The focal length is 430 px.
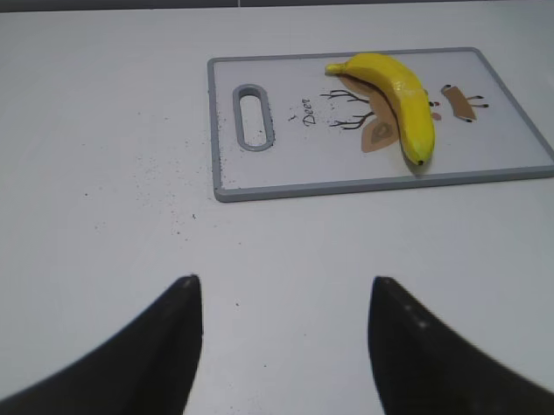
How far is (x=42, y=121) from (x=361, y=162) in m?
0.354

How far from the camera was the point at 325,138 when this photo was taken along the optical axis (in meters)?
0.463

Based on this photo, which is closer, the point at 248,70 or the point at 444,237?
the point at 444,237

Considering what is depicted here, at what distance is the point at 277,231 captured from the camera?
1.299 feet

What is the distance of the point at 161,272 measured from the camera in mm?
369

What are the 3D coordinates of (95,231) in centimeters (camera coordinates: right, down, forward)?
(-16.4, 2.1, 39.3)

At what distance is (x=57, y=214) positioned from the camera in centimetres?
40.3

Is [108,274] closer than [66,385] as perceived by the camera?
No

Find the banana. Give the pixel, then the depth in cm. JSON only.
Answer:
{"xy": [398, 86], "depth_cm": 46.9}

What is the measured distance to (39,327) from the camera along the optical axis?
1.112ft

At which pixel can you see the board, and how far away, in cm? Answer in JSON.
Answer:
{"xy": [284, 163], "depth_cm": 44.1}

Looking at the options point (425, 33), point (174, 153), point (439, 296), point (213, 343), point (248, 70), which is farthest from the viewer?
point (425, 33)

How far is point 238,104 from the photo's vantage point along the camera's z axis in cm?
49.6

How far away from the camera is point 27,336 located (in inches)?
13.18

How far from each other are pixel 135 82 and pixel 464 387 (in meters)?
0.529

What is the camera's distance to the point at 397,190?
0.429 m

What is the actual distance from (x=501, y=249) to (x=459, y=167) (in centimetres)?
9.6

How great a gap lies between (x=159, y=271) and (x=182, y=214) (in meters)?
0.061

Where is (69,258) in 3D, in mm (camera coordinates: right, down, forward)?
(-179, 44, 376)
